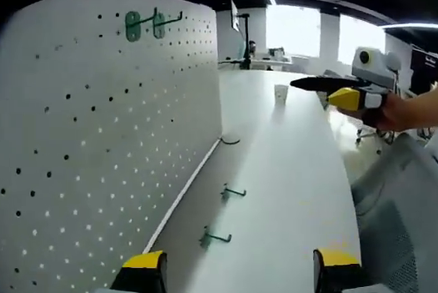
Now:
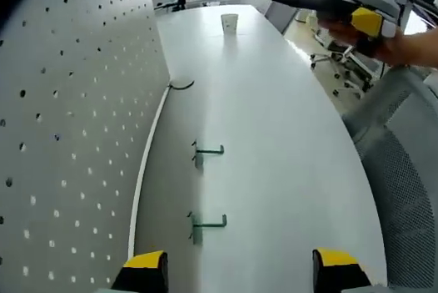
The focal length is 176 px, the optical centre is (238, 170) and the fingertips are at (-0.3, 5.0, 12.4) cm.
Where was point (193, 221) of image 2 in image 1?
[206, 231]
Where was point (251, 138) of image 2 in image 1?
[269, 189]
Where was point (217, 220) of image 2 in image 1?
[224, 236]
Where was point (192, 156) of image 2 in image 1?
[222, 191]
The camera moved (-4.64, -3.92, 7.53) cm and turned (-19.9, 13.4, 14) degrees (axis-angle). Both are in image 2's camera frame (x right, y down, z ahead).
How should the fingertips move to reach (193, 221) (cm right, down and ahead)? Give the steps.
Match in image 1: (206, 231)
Lens distortion: small
Corrected for the turn = (206, 231) rotated by (19.9, -13.4, -14) degrees = (173, 181)
Disparity in y = 181 - 221 = -40 px
Pixels from centre = 181 - 170 = 11 px
Depth = (focal length * move down - pixels from centre * move ahead) / disparity = (176 * (-3.92) - 11 * 7.53) / (-40) = (-689.92 - 82.83) / (-40) = -772.75 / (-40) = 19.3 cm
Right of the camera: about -5.2 cm
Down from the camera: about 5.8 cm
From the fingertips = (right, down, depth) - fingertips = (-5.2, 5.8, 19.3) - (-0.3, 5.0, 12.4) = (-4.9, 0.8, 6.9) cm
Between the fingers? no
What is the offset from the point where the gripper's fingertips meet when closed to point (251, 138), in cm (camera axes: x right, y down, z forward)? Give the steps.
Match in image 1: (269, 189)
Lens distortion: small
Corrected for the turn = (269, 189) rotated by (19.9, -13.4, -14) degrees = (224, 124)
Disparity in x = 224 - 251 = -27 px
Pixels from centre = 224 - 238 = -14 px
Depth = (focal length * move right - pixels from centre * move ahead) / disparity = (176 * (-4.64) - (-14) * 7.53) / (-27) = (-816.64 - (-105.42)) / (-27) = -711.22 / (-27) = 26.3 cm
Right of the camera = (x - centre x) * depth / focal length = (251 - 238) * 26.3 / 176 = 1.9 cm
Down from the camera = (y - centre y) * depth / focal length = (138 - 170) * 26.3 / 176 = -4.8 cm
From the fingertips = (right, down, depth) - fingertips = (1.9, -4.8, 26.3) - (-0.3, 5.0, 12.4) = (2.2, -9.8, 13.9) cm
Between the fingers? no
